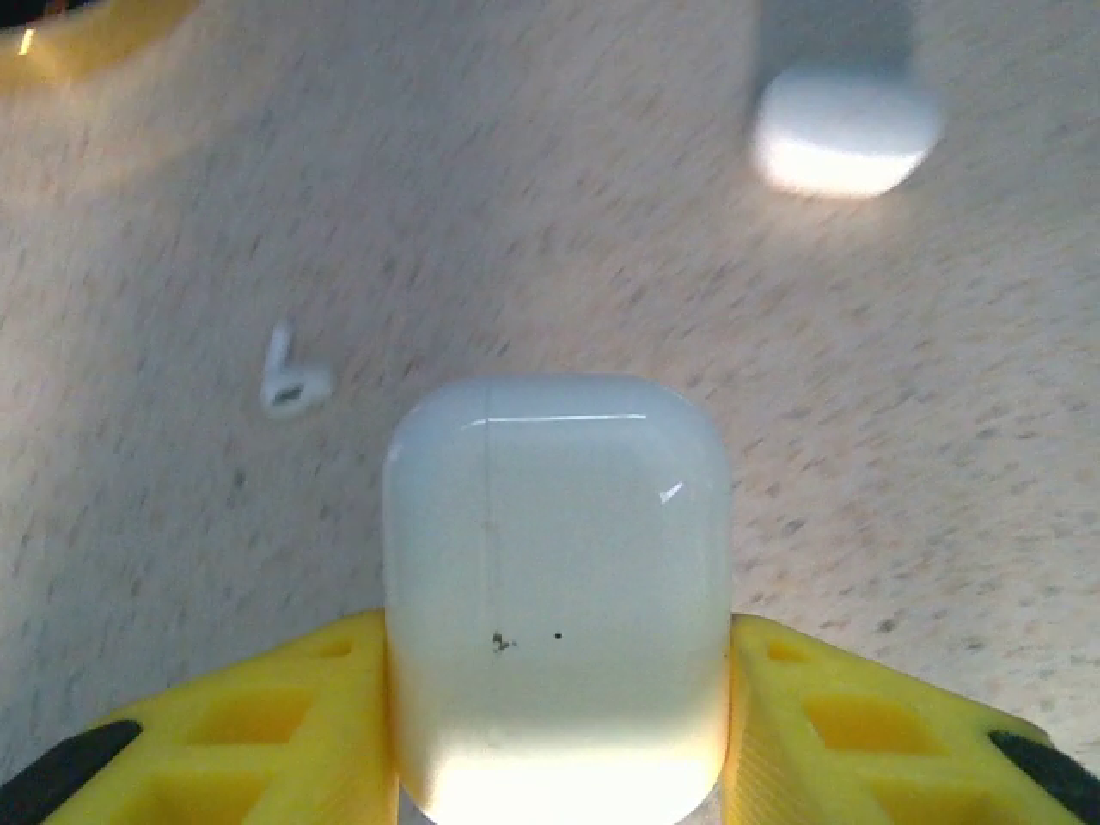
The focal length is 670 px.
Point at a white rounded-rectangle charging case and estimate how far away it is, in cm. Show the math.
Position in the image: (556, 506)
Edges: (385, 599), (731, 599)
Span in pixels = 731 − 385 = 346 px
Physical span ≈ 4.2 cm
Distance = focal length × physical span / span in pixels = 670 × 4.2 / 346 = 8.1 cm
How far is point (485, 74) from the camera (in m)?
0.261
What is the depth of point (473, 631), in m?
0.076
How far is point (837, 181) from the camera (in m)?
0.227
